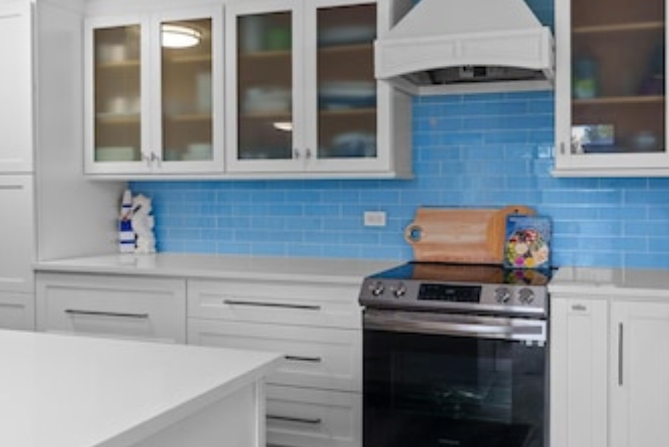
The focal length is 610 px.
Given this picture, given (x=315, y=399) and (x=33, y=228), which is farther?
(x=33, y=228)

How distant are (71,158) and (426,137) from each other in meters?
2.02

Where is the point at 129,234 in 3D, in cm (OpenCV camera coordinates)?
(-118, 6, 394)

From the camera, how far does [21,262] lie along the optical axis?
11.9 ft

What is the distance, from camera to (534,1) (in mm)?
2887

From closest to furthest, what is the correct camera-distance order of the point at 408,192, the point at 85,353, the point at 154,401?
1. the point at 154,401
2. the point at 85,353
3. the point at 408,192

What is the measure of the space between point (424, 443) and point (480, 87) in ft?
5.56

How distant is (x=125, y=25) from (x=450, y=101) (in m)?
1.89

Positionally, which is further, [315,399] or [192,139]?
[192,139]

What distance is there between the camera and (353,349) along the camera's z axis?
2818 mm

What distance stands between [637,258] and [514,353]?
2.89 ft

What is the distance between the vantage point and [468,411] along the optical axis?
2.49m

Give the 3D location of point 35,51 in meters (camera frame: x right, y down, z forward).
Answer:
(-1.53, -0.92, 3.54)

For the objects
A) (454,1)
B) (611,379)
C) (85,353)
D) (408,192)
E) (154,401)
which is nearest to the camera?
(154,401)

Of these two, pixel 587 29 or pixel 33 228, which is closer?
pixel 587 29

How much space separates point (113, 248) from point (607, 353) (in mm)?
2970

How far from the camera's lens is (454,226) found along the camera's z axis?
2.98 metres

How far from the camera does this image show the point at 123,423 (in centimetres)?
108

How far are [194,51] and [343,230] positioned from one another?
1.26 metres

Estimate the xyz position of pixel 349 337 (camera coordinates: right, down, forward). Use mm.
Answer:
(87, 515, 2826)

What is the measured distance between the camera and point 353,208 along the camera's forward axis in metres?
3.40

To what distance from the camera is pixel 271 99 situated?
326 centimetres

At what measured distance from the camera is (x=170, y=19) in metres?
3.51
